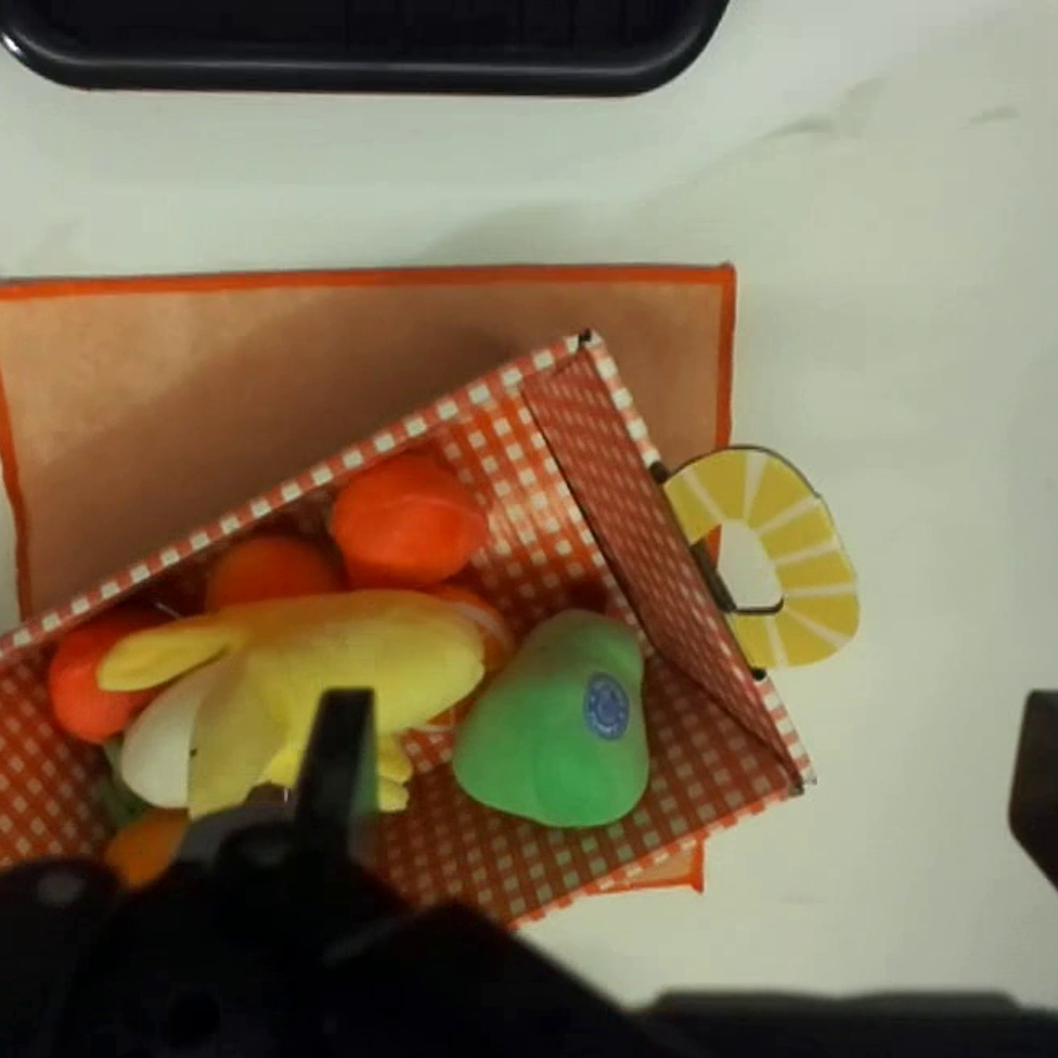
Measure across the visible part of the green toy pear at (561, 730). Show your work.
Real span ≈ 7.7 cm
Opposite edges: (530, 821), (601, 614)
Span in the image = sqrt((601 - 530)^2 + (821 - 614)^2) = 219 px
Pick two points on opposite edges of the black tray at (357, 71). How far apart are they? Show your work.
Real span ≈ 22.3 cm
Opposite edges: (7, 49), (703, 49)
Span in the image = 703 - 7 = 696 px
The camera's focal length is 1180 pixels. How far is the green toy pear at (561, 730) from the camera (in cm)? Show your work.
Depth = focal length * real span / span in the image = 1180 * 7.7 / 219 = 41.5 cm
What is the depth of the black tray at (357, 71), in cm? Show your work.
Depth = focal length * real span / span in the image = 1180 * 22.3 / 696 = 37.8 cm
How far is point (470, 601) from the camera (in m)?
0.428
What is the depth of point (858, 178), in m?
0.432
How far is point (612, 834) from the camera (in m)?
0.422
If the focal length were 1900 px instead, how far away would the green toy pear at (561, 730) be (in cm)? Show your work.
Depth = focal length * real span / span in the image = 1900 * 7.7 / 219 = 66.8 cm
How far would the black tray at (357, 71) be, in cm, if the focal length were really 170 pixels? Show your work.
Depth = focal length * real span / span in the image = 170 * 22.3 / 696 = 5.4 cm
